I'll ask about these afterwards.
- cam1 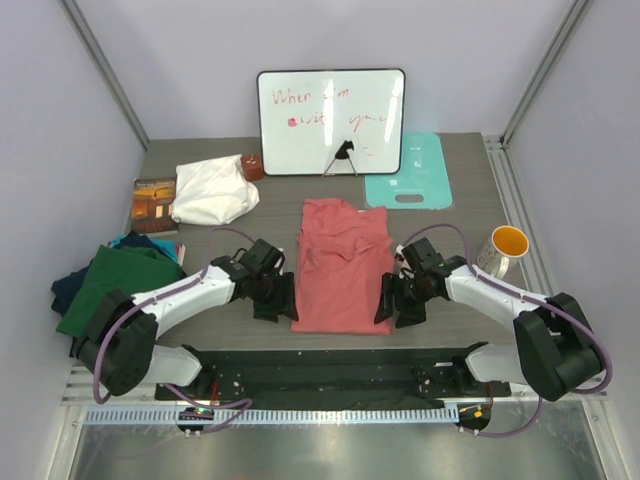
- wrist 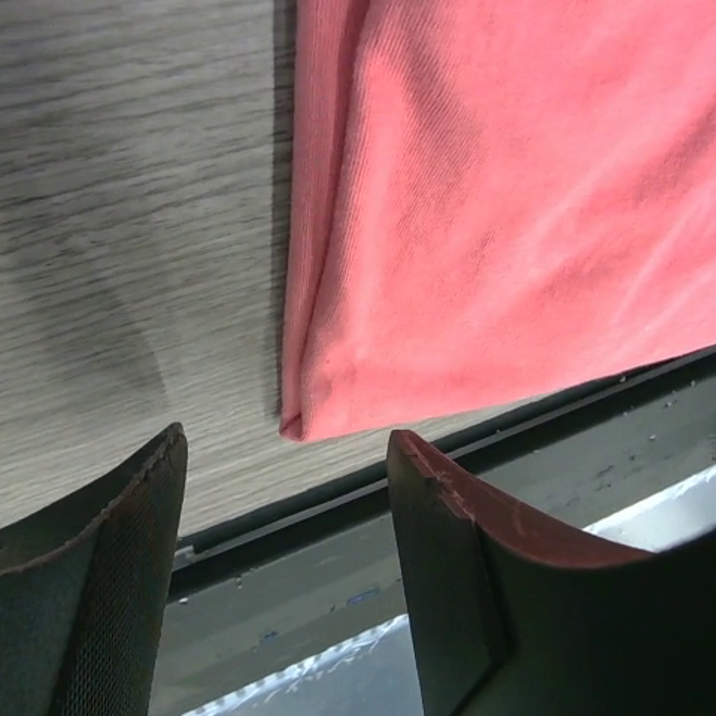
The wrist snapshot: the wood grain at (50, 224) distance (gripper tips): 2.9 in
